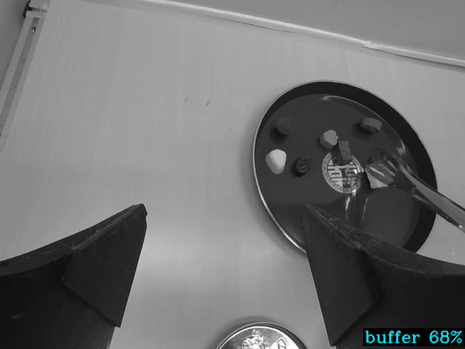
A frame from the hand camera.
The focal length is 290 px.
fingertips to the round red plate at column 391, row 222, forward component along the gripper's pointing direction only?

About 13.4 centimeters

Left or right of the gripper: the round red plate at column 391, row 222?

Right

